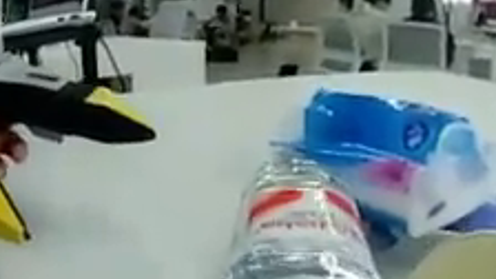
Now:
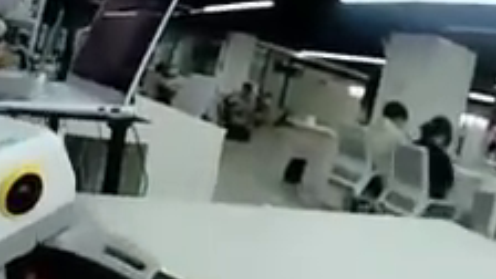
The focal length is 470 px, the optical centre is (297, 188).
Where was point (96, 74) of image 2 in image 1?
[51, 0]
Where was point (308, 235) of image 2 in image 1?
[291, 94]
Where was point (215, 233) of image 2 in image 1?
[194, 106]
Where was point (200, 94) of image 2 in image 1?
[173, 18]
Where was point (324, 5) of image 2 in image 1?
out of view
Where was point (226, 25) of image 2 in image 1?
out of view
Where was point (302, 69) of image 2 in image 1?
out of view
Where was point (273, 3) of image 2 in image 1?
out of view
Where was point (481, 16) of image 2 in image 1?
out of view
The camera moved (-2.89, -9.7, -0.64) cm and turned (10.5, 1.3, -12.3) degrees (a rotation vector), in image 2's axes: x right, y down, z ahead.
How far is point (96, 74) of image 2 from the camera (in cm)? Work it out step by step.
In image 1: (51, 0)
Lens distortion: too large to triangulate
Estimated depth ≈ 83.9 cm
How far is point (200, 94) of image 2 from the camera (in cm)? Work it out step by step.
In image 1: (173, 18)
Lens distortion: too large to triangulate
Estimated depth ≈ 305.0 cm
